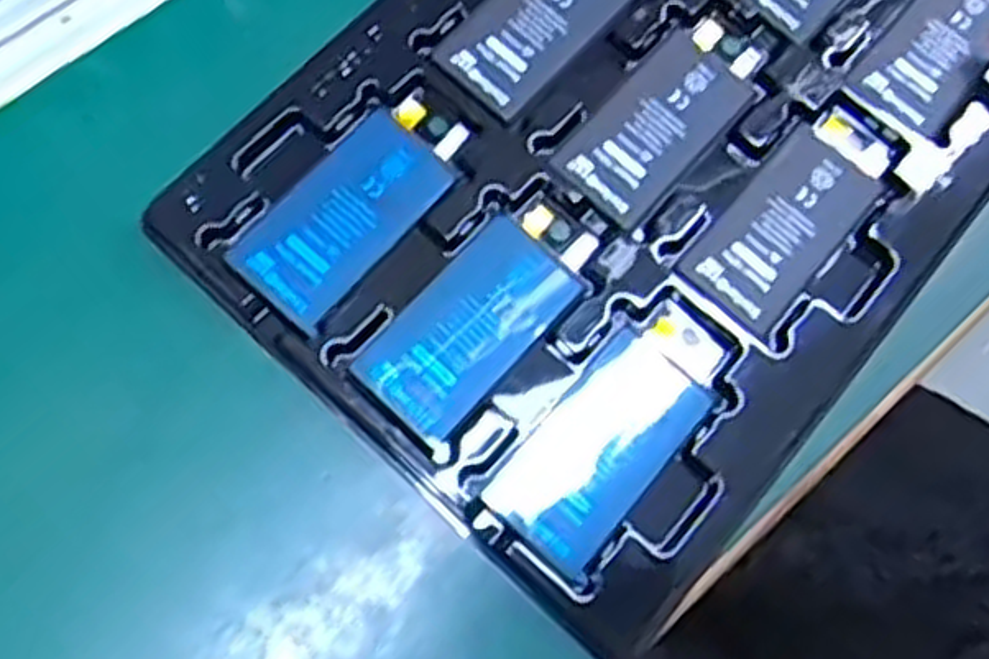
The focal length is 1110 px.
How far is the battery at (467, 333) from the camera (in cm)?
40.9
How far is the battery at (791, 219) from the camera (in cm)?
43.0
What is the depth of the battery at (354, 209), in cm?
41.5
